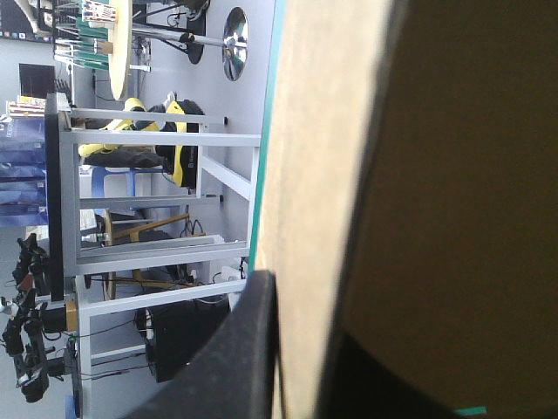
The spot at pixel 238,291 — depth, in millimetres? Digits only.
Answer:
2140
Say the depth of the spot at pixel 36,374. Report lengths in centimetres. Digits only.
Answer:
193.4
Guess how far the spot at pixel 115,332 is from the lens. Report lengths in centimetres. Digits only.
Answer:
271.1
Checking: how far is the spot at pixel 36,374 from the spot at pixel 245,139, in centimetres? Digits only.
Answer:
140.9
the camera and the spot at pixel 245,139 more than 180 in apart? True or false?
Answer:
False.
